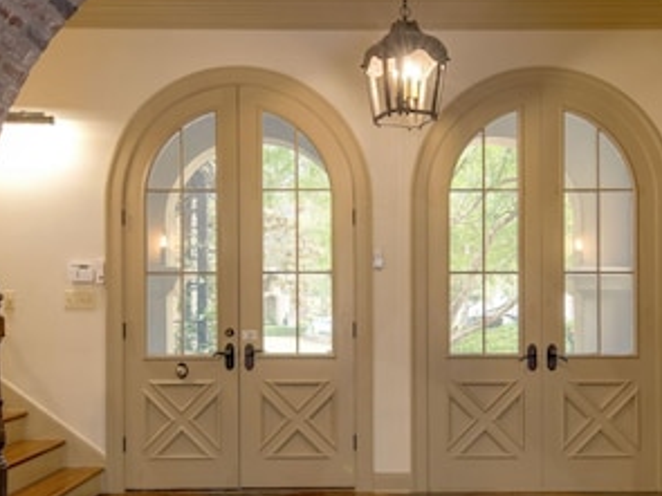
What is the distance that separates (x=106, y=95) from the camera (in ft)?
17.0

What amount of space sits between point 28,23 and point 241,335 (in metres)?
2.76

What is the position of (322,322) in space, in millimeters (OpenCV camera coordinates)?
(-52, 498, 5016)

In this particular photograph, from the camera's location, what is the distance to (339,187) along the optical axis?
504 centimetres

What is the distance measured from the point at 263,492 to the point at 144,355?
1.19m

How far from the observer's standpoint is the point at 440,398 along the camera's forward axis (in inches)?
192

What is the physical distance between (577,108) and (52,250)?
3582 mm

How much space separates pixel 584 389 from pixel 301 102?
8.72 ft

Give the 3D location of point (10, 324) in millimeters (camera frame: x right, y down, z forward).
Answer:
(-2094, 513, 5121)

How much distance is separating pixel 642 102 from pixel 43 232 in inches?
159

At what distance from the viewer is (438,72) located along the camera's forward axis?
4043 mm

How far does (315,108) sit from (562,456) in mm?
2805

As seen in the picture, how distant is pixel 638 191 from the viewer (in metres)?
4.92

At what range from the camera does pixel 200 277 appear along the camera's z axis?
5103 mm

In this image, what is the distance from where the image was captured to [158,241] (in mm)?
5146

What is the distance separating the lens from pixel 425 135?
16.4ft

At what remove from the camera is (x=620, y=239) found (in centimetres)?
492

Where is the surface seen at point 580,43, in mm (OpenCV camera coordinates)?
(1656, -1345, 5006)
